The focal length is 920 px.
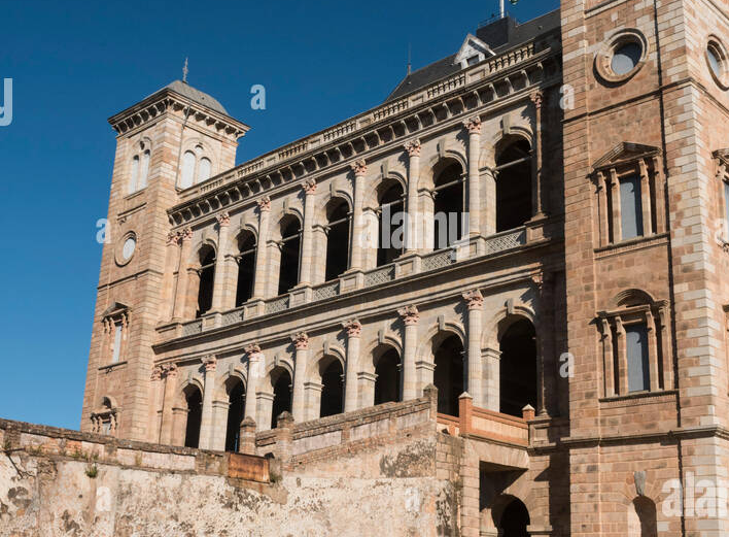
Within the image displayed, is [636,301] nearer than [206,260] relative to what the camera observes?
Yes

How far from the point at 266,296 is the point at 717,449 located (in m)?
18.4

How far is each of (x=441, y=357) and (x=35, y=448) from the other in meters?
15.1

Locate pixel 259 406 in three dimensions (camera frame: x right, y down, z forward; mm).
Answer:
(-3637, 4834, 32374)

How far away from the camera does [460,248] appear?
27269mm

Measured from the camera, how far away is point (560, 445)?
22.6 meters

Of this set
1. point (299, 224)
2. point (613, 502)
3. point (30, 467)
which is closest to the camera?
point (30, 467)

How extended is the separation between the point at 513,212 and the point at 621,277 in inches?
410

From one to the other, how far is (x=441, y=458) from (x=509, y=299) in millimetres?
6777

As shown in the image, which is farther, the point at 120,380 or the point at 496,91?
the point at 120,380

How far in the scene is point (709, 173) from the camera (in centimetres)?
2201

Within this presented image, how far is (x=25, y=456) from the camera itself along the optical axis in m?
17.1

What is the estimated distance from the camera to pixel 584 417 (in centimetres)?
2172

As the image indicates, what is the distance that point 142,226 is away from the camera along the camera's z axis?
39369 mm

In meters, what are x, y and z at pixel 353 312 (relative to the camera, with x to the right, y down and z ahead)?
(-0.34, 1.45, 30.00)

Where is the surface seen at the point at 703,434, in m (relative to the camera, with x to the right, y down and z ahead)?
(7.35, 3.59, 19.51)

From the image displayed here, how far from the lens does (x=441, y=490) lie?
20.1 meters

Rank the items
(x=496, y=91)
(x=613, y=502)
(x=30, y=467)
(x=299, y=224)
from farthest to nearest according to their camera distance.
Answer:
(x=299, y=224)
(x=496, y=91)
(x=613, y=502)
(x=30, y=467)

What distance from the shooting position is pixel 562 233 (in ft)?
81.5

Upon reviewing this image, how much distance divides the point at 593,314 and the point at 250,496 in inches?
363

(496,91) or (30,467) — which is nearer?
(30,467)

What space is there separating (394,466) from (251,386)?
519 inches

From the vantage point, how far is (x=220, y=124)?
4152 centimetres
